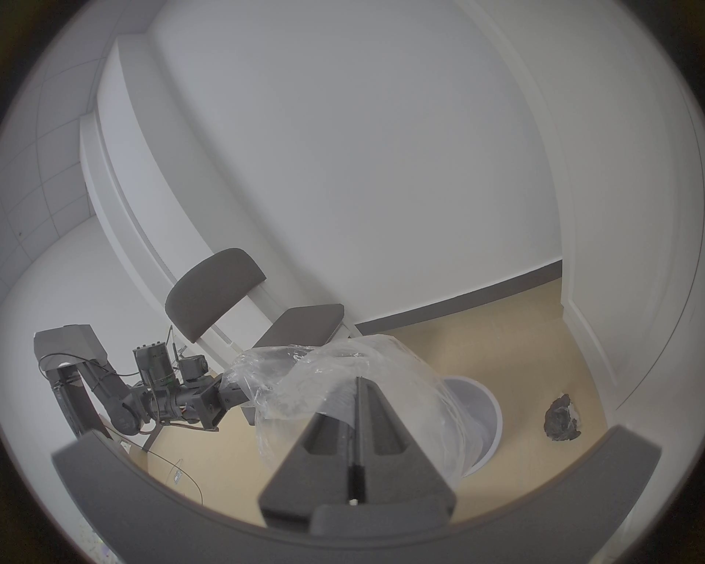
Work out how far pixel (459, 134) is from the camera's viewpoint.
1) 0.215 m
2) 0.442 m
2) 0.442 m
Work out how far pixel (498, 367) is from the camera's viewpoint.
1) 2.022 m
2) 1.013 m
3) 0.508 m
3) 0.508 m
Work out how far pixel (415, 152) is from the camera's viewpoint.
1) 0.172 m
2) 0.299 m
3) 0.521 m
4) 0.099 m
3) 0.521 m
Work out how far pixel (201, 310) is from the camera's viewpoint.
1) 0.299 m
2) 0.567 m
2) 0.567 m
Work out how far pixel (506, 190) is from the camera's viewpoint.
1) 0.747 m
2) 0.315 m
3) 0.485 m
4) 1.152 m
3) 0.485 m
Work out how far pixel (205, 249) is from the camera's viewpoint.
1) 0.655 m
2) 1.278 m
1) 0.655 m
